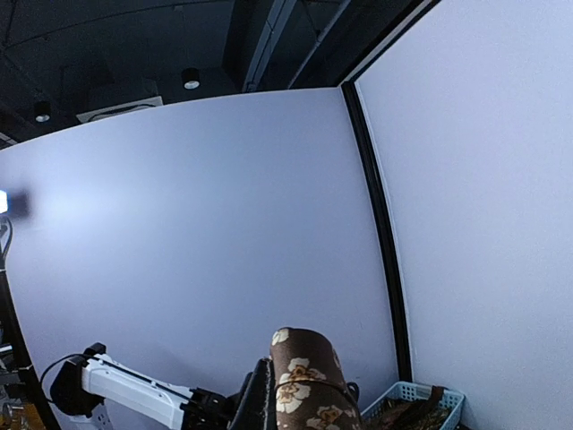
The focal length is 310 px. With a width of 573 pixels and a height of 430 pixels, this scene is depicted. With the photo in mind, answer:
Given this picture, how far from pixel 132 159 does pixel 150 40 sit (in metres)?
2.79

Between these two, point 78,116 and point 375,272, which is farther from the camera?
point 78,116

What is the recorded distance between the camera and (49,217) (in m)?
0.60

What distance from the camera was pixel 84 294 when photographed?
0.61m

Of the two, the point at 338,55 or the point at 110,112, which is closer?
the point at 110,112

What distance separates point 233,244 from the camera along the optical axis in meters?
0.70

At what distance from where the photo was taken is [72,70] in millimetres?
2544

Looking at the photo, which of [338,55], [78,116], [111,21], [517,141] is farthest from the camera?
[338,55]

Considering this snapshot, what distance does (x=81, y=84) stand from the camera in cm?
277.8

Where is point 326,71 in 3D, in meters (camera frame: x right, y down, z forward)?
(0.630, -1.885, 3.677)

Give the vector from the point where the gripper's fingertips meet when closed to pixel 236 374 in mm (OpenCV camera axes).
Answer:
(-102, 339, 586)

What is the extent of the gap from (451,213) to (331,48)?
11.064 feet

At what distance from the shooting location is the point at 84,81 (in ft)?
9.05

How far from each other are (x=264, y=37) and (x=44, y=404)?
10.210ft

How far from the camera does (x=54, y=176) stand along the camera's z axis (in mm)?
604

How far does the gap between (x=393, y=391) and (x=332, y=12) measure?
124.65 inches

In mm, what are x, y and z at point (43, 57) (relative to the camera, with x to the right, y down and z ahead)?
(-2411, -1619, 2214)

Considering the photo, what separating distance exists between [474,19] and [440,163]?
302 mm

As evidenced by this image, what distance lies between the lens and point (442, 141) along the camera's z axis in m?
0.55

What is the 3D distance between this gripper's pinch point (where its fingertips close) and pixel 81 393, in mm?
483

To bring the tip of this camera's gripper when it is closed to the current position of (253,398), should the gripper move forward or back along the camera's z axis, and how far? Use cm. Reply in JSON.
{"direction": "back", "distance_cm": 2.5}

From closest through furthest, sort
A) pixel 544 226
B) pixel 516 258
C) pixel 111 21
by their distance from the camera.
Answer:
pixel 544 226
pixel 516 258
pixel 111 21

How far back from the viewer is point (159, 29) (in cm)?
256.3

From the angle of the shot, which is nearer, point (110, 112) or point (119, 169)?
point (119, 169)

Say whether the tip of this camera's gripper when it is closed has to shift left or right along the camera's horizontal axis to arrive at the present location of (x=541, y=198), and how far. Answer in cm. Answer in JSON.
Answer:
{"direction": "right", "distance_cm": 41.3}

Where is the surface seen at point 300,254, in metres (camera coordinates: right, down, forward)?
(0.054, 0.096, 0.746)

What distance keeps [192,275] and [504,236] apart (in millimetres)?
652
